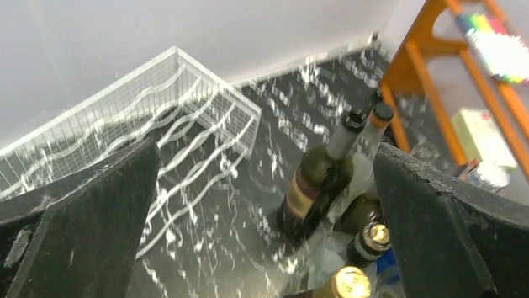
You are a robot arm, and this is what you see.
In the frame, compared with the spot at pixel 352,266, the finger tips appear higher.
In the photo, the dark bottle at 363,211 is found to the right of the gripper.
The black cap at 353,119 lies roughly 28.8 cm from the fingertips.
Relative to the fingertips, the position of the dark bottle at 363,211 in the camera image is lower.
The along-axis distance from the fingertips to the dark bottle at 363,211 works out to 10.2 cm.
